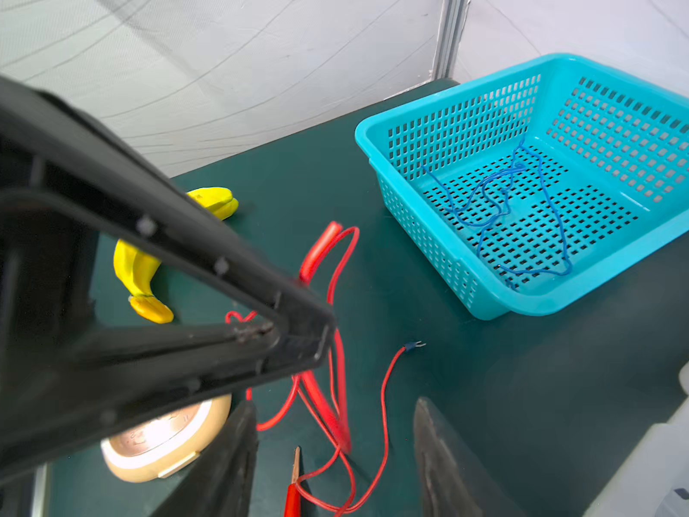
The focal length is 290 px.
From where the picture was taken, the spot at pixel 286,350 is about 72mm away.
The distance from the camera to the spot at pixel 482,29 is 526mm.
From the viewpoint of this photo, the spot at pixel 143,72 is 384mm away.
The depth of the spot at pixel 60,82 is 352mm.
